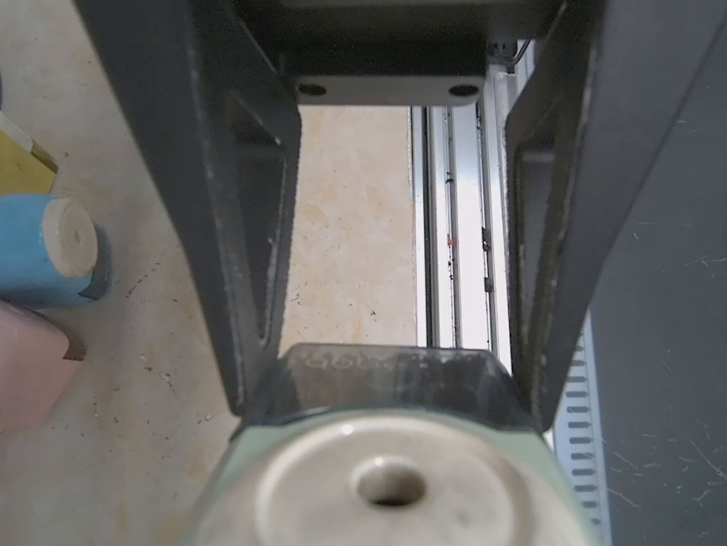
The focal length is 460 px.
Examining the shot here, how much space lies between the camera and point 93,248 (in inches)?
12.31

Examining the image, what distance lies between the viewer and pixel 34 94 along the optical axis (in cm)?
38.1

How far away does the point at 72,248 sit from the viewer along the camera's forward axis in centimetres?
29.2

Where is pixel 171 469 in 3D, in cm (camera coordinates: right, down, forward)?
(-13.6, 13.1, 32.6)

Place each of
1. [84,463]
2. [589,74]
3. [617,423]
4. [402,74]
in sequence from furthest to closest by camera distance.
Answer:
[617,423] → [84,463] → [402,74] → [589,74]

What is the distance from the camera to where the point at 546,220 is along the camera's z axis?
8.5cm

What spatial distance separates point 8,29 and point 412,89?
17.35 inches

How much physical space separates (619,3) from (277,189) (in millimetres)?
77

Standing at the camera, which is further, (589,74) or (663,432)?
(663,432)

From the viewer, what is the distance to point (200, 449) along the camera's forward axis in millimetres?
330

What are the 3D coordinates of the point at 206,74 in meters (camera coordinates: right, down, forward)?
(-0.025, -0.030, 0.075)

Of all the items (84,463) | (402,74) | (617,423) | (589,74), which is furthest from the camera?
(617,423)

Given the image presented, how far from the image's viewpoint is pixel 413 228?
382mm

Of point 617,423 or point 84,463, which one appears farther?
point 617,423

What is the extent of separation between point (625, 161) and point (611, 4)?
21 millimetres

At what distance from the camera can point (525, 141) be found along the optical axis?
10.5 centimetres

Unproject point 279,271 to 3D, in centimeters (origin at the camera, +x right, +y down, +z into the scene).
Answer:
(-2.0, 0.0, 11.1)

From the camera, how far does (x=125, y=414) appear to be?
332mm

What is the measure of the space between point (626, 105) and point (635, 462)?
0.37 m

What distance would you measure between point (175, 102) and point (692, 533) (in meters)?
0.44

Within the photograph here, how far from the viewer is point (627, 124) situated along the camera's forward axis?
7.0 centimetres

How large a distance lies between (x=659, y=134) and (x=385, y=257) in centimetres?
30.4

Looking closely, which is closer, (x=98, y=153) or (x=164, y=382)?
(x=164, y=382)
